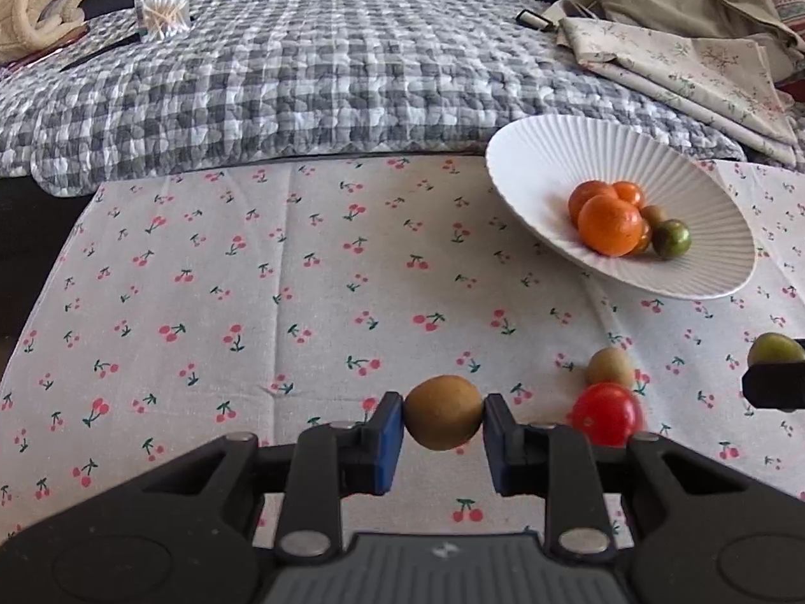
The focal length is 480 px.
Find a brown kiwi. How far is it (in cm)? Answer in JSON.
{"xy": [443, 411], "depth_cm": 14.0}
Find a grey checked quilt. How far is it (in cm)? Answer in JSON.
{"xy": [322, 79], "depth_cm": 37.3}
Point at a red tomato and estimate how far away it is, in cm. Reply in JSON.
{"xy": [605, 413], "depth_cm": 21.1}
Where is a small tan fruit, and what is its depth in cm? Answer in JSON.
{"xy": [610, 366], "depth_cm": 23.9}
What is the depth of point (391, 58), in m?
0.40
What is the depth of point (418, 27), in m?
0.47
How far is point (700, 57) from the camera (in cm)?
54.0
